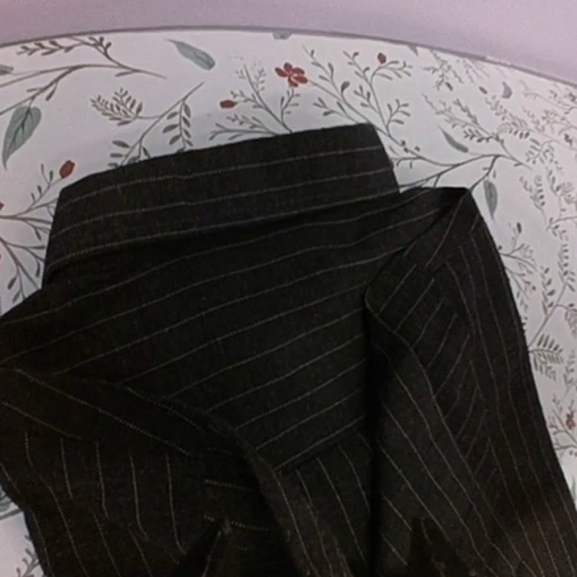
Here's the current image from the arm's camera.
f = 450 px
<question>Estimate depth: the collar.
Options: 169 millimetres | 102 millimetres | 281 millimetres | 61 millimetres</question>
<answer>169 millimetres</answer>
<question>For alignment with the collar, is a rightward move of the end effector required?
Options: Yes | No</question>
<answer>No</answer>
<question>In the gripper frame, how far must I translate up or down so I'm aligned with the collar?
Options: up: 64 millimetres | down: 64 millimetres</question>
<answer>up: 64 millimetres</answer>
